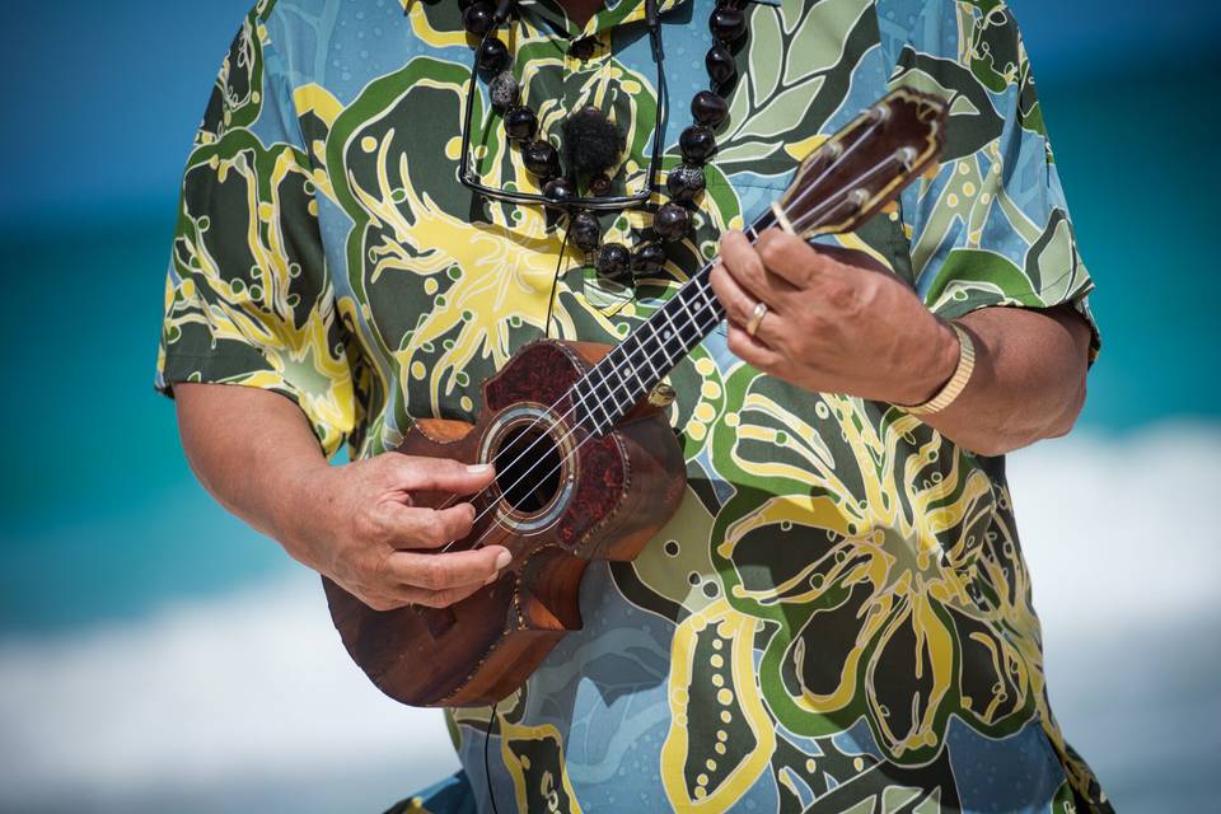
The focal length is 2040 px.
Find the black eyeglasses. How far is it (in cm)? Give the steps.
Location: (572, 201)
Endpoints: (458, 168), (664, 107)
Size in the image = √((664 - 458)² + (168 - 107)²) = 215 px
Physical size ≈ 14.3 cm
Depth = focal length · physical size / size in the image = 2040 · 14.3 / 215 = 135.7 cm
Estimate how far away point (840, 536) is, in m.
1.306
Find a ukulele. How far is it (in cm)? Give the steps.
Location: (597, 445)
Endpoints: (383, 689), (907, 94)
Size in the image = √((907 - 383)² + (689 - 94)²) = 793 px
Physical size ≈ 50.0 cm
Depth = focal length · physical size / size in the image = 2040 · 50.0 / 793 = 128.6 cm
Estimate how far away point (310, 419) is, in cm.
145.0
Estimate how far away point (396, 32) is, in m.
1.425
